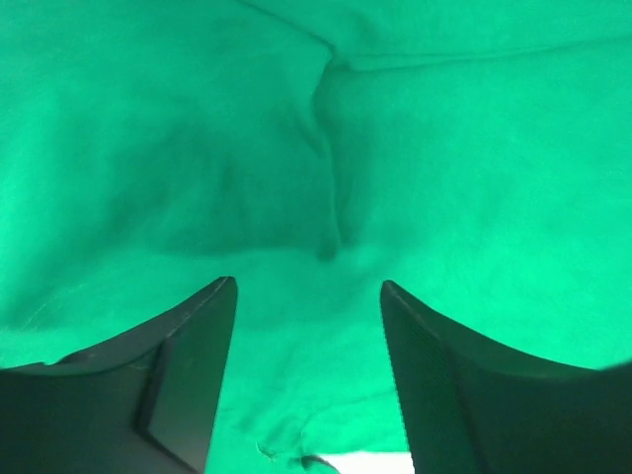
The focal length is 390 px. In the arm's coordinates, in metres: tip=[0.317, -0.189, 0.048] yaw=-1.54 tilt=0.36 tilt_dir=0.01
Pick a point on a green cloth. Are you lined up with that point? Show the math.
Green cloth: pixel (312, 150)
Spot straight below the gripper: (305, 251)
Gap right in the image ~ 0.003 m
Gap up in the image ~ 0.046 m
Image right, in the arm's axes = (cos(yaw), sin(yaw)) = (cos(-1.54), sin(-1.54)) = (0.031, -1.000)
Image up, in the arm's axes = (-sin(yaw), cos(yaw)) = (1.000, 0.031)
Move = gap right * image right + gap up * image up = 0.003 * (0.031, -1.000) + 0.046 * (1.000, 0.031) = (0.046, -0.002) m
Target = tip + move = (0.317, -0.189) + (0.046, -0.002) = (0.363, -0.191) m
Distance to move = sqrt(0.046**2 + (-0.002)**2) = 0.046 m
Lined up (within 0.02 m)? 0.046 >= 0.02, so no
